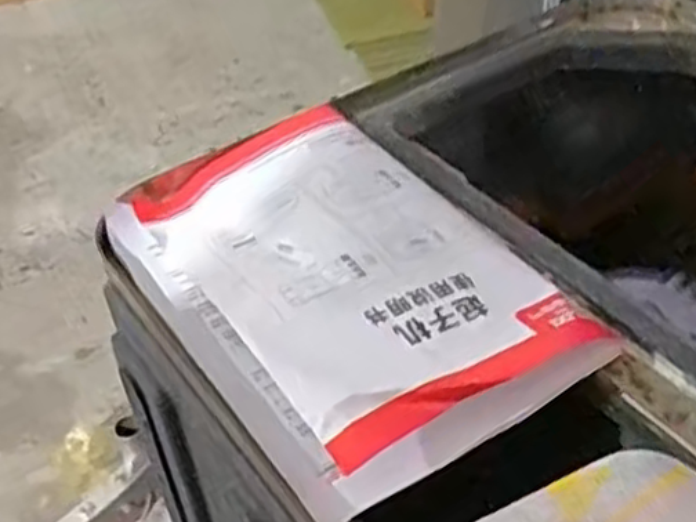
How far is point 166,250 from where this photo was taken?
42.0cm

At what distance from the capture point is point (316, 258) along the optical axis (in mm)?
381

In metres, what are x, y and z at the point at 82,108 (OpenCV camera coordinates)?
(-0.479, -0.275, 1.665)

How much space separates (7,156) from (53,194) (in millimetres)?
106

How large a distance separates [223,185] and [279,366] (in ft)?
0.44

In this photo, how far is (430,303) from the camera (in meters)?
0.36

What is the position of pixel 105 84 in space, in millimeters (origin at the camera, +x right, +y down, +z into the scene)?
(-431, -313, 1644)

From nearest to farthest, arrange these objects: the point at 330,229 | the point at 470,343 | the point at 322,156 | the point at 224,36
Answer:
the point at 470,343
the point at 330,229
the point at 322,156
the point at 224,36

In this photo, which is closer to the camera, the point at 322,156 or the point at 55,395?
the point at 322,156

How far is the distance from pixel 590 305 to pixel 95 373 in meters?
0.93

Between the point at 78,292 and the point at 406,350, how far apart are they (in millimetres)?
1028

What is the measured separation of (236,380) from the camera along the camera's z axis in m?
0.37

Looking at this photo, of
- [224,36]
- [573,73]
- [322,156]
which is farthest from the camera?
[224,36]

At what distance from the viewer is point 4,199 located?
1454 mm

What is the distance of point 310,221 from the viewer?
40.2cm

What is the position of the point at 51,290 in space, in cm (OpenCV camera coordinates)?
(-41.7, 4.2, 129.6)

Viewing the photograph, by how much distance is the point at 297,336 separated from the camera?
0.35 meters

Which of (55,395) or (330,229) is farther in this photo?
(55,395)

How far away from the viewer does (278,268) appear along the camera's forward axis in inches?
15.08

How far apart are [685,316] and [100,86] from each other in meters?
1.38

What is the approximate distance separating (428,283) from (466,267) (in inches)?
0.76

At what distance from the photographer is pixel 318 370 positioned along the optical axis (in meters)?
0.33

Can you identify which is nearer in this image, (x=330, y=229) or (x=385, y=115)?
(x=330, y=229)
